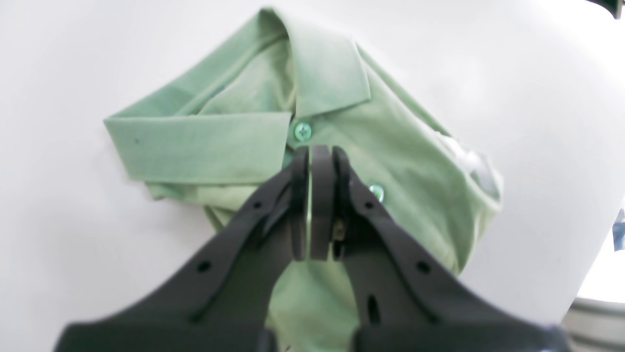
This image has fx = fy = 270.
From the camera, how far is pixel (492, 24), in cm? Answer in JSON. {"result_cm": 25.4}
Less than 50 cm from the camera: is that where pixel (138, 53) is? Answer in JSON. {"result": true}
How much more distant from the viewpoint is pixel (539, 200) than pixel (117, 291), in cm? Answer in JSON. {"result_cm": 3.1}
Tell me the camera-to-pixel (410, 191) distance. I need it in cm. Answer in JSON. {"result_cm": 18.9}
